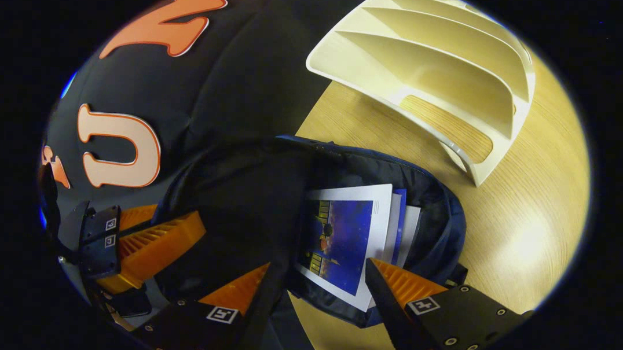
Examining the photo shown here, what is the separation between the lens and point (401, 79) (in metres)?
0.253

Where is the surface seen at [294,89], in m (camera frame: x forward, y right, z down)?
(0.384, -0.037, -0.224)

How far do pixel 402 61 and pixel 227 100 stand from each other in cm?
31.8

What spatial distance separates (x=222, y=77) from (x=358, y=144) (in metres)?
0.299

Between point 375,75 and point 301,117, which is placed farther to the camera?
point 301,117

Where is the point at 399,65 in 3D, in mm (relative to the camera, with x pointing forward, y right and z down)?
(218, 138, -200)

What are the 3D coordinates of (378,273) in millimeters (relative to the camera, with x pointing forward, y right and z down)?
(109, 49, 80)

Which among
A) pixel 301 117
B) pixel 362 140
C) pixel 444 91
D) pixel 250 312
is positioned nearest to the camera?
pixel 250 312

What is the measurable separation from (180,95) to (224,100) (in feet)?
0.304

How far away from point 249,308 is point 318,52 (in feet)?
0.933

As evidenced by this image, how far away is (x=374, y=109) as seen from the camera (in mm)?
328

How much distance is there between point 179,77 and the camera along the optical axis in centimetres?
21.9

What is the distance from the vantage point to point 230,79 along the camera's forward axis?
28.1 cm

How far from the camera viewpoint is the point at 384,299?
0.080 m

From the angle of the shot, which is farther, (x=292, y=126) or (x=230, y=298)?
(x=292, y=126)

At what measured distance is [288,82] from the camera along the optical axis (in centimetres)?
36.2

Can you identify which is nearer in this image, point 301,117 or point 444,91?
point 444,91

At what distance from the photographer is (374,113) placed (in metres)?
0.328

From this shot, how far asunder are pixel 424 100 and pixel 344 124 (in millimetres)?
178

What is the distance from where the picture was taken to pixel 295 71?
1.162ft

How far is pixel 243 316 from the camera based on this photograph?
2.31 inches

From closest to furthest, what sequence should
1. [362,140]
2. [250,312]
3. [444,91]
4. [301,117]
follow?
[250,312], [444,91], [362,140], [301,117]

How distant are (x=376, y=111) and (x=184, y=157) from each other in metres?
0.404
